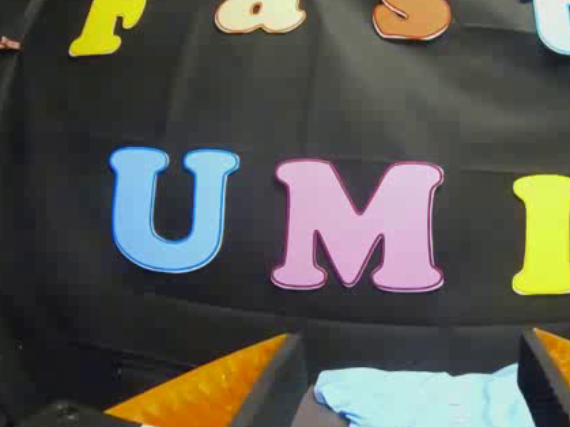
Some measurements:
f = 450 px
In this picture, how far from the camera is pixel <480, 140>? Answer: 87.2 centimeters.
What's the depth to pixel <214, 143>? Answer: 98.8 centimeters.
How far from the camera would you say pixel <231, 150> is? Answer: 97.7 centimeters.
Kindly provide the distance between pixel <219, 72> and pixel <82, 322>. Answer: 77.7 centimeters.
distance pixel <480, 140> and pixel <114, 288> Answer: 92.0 centimeters.
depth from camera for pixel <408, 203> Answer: 89.0 centimeters.
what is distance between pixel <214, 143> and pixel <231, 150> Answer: 4.8 centimeters.
